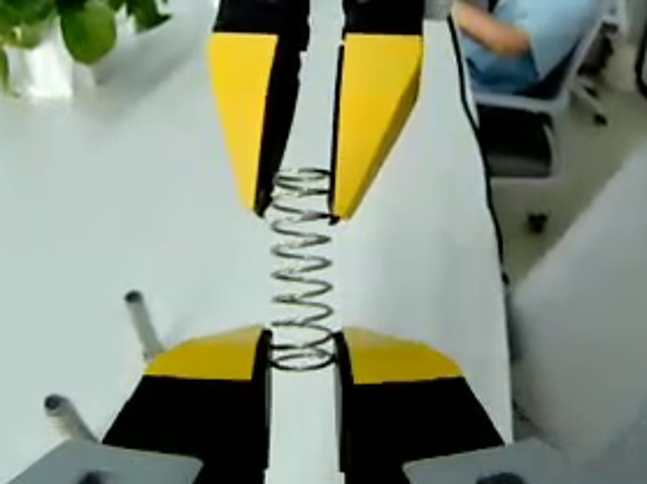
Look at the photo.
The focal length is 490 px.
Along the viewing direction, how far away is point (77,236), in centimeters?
40.0
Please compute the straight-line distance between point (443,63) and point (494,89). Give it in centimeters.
36.6
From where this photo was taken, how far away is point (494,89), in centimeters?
103.3
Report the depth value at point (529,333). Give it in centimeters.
32.3
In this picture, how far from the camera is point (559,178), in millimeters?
1162
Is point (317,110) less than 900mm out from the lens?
yes
